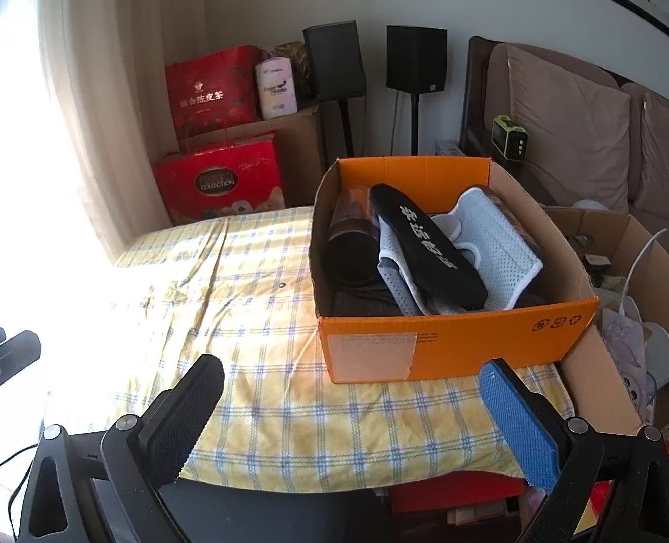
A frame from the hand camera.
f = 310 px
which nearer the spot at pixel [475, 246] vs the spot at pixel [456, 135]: The spot at pixel [475, 246].
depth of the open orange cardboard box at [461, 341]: 21.2 centimetres.
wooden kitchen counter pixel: Not in the image.
